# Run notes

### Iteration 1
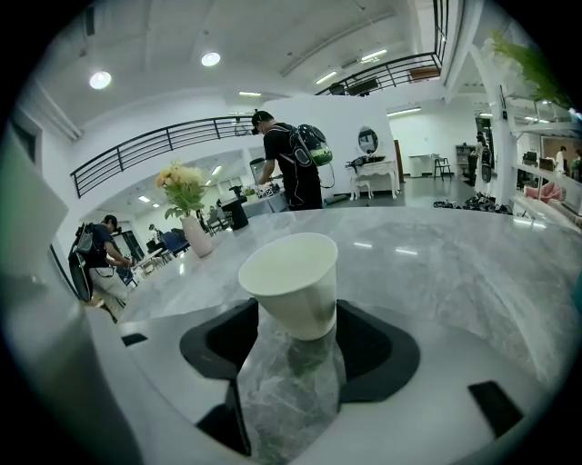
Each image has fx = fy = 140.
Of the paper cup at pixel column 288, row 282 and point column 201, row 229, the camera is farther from point column 201, row 229.
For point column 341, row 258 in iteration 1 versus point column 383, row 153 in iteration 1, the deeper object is point column 383, row 153 in iteration 1.
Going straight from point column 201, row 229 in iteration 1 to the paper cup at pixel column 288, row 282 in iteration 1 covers 403 mm.

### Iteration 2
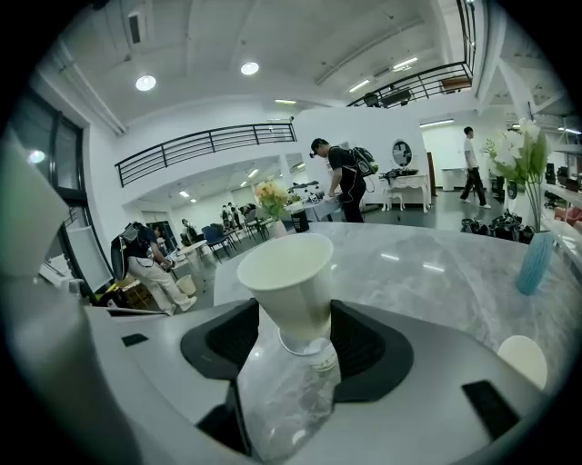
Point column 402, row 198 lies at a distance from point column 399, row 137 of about 1271 mm.
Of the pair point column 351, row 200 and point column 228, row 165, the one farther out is point column 228, row 165.
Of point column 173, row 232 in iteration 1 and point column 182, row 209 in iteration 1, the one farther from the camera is point column 173, row 232 in iteration 1.
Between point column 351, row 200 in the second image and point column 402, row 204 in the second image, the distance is 1692 mm.

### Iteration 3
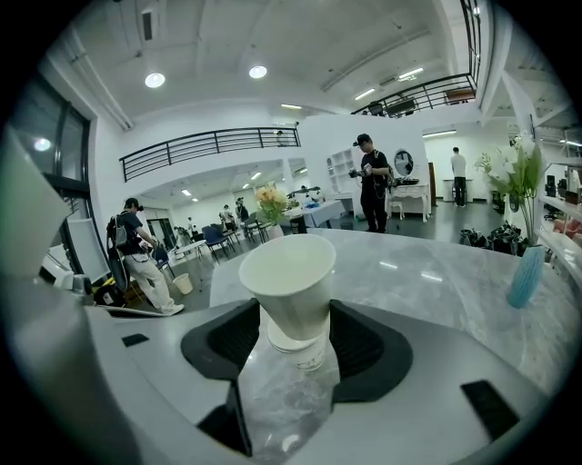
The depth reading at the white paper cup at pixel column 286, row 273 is 77 mm.
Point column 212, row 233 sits 2658 mm from the camera.
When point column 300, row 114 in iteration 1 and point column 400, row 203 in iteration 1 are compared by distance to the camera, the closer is point column 400, row 203 in iteration 1.
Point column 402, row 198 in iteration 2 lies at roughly 2278 mm from the camera.
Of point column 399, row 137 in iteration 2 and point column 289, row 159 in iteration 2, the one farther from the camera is point column 289, row 159 in iteration 2.
